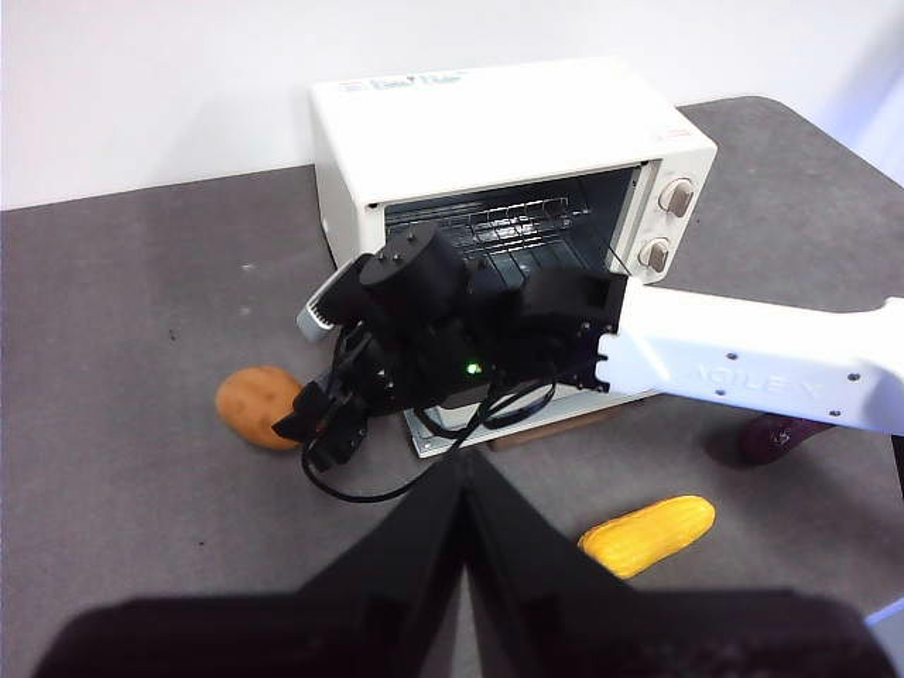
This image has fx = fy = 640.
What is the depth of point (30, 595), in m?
0.490
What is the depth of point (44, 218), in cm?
78.6
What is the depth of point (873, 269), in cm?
82.4
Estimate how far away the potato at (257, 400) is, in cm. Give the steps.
Actual span ≈ 7.0 cm
Edge pixels: (255, 444), (259, 367)
Apparent span = √((259 − 255)² + (444 − 367)²) = 77 px
Depth = focal length × actual span / apparent span = 640 × 7.0 / 77 = 58.2 cm
